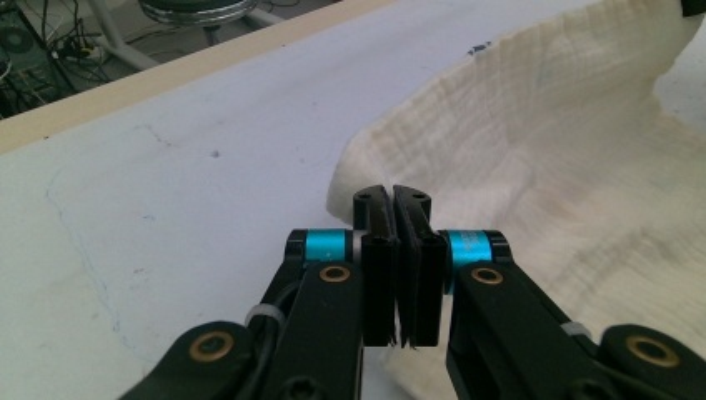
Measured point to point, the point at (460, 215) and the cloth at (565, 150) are 100 mm apart.
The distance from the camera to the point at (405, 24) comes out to 371 mm.
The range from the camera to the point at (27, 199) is 214 mm.
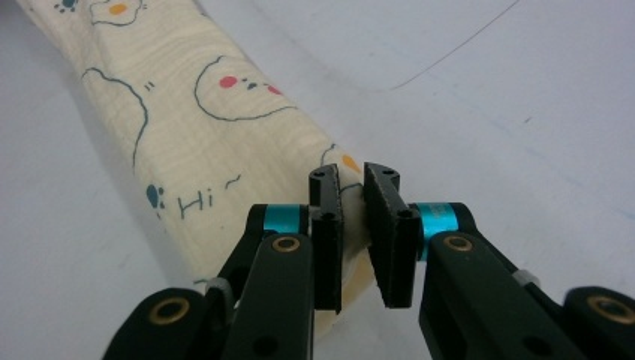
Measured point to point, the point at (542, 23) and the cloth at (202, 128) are 190 mm apart.
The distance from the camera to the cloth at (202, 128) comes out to 133 mm.
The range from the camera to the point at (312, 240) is 75 mm.
